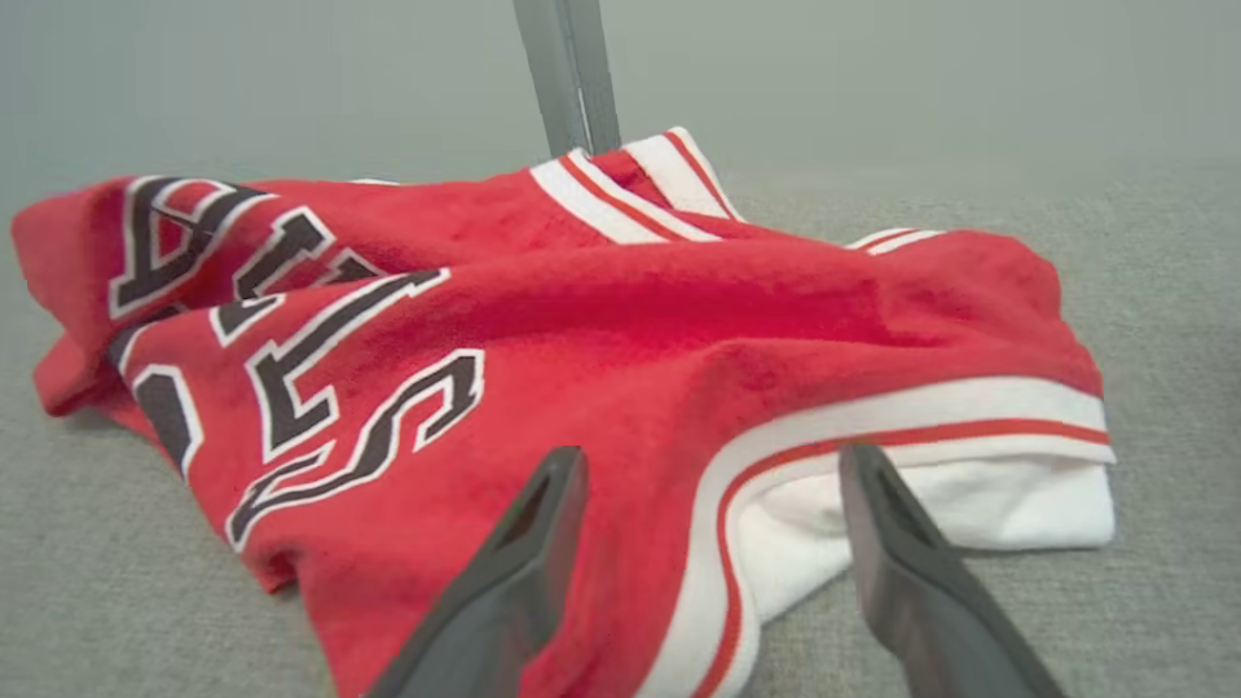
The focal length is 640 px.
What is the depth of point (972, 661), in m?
0.07
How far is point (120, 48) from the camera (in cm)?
59.2
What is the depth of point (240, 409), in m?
0.16
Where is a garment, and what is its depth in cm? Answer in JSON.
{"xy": [353, 338], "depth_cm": 16.0}
